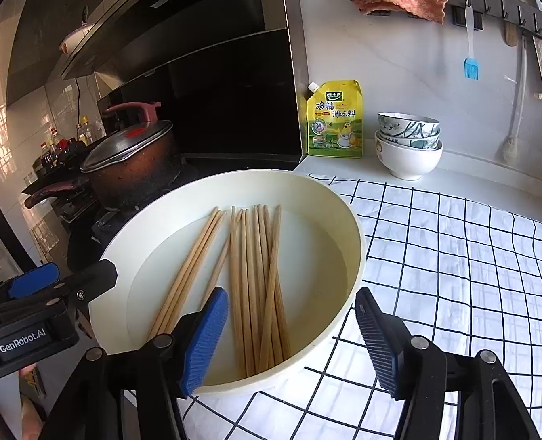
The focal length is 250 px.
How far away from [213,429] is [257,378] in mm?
101

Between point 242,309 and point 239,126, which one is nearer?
point 242,309

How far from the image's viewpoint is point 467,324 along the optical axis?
182 millimetres

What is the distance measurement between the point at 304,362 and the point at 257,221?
0.21 m

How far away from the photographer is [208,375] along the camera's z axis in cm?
17.8

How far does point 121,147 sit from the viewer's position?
32.6 centimetres

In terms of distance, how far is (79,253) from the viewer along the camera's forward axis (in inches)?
16.23

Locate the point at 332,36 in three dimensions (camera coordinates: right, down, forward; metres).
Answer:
(0.120, -0.394, 0.412)

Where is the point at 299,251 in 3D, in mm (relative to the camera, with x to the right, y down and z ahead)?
(32, 36, 281)

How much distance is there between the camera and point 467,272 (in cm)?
23.2

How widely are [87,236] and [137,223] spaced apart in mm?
298

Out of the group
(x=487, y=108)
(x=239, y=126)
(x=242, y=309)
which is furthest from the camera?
(x=239, y=126)

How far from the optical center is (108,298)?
225mm

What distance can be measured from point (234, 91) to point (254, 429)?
1.941 feet

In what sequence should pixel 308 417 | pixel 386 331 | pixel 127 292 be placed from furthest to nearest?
1. pixel 127 292
2. pixel 308 417
3. pixel 386 331

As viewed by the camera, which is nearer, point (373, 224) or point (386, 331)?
point (386, 331)

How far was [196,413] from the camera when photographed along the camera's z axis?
16.6 cm

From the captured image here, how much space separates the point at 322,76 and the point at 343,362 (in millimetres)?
535

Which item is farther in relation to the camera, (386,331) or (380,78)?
(380,78)

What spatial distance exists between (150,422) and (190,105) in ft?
2.24

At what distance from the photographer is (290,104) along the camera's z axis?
1.552 ft

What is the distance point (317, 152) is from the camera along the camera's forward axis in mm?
548

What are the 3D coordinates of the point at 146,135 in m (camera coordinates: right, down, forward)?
(-0.202, -0.138, 0.348)
